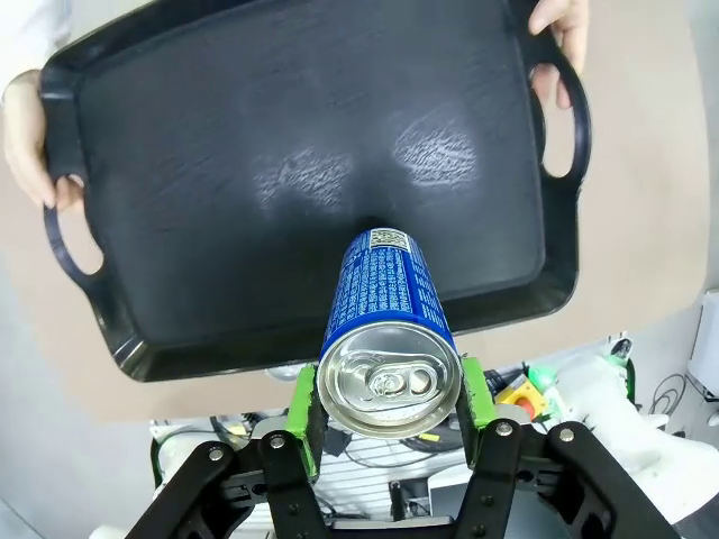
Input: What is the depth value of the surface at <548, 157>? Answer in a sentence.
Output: The surface at <548, 157> lies at roughly 46.3 cm from the camera.
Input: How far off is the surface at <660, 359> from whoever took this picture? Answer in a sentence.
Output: The surface at <660, 359> appears at a camera distance of 159.0 cm.
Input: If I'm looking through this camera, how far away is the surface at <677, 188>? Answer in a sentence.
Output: The camera sees the surface at <677, 188> at a depth of 47.0 cm.
